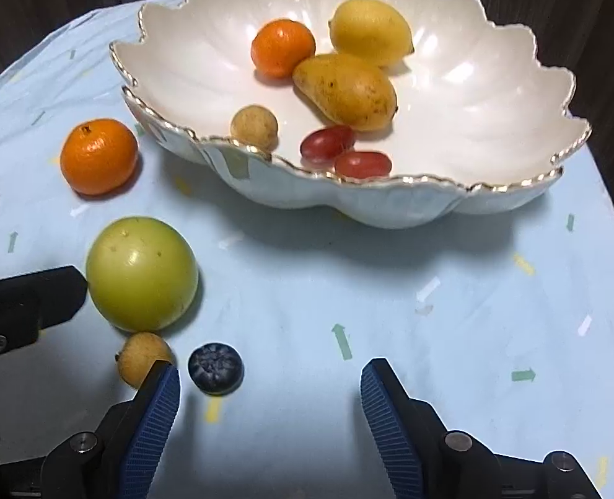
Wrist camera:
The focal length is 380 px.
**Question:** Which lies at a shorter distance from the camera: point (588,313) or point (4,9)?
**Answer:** Point (588,313) is nearer the lens.

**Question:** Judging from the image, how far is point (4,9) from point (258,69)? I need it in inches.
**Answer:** 28 inches

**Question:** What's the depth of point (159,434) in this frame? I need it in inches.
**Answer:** Somewhere near 4 inches.

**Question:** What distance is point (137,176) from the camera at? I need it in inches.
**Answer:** I'd say 8 inches.

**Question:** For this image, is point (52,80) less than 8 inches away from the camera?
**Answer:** no

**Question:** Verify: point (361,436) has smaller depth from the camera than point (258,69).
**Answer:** yes

